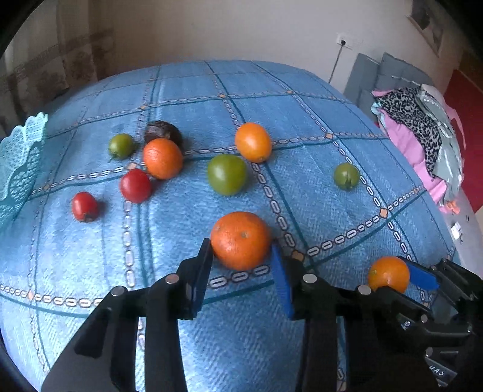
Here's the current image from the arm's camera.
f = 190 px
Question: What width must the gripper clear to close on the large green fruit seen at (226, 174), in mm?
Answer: 33 mm

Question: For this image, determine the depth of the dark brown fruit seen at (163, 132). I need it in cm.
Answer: 15.6 cm

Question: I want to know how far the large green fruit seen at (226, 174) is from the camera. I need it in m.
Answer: 0.143 m

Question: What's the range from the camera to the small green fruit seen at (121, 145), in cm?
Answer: 15.8 cm

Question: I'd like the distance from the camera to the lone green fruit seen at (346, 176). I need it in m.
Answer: 0.168 m

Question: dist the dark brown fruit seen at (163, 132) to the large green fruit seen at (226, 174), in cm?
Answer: 7.6 cm

